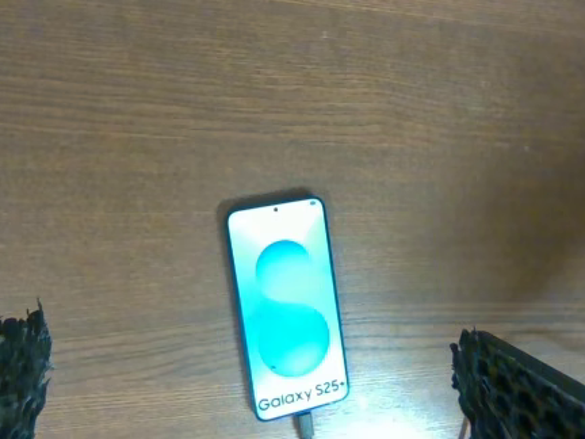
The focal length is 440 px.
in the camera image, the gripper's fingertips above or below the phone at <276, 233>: below
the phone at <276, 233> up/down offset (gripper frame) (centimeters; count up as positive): -9.3
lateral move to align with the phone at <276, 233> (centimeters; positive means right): 1.2
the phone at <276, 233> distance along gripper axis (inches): 8.0
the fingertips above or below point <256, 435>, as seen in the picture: above
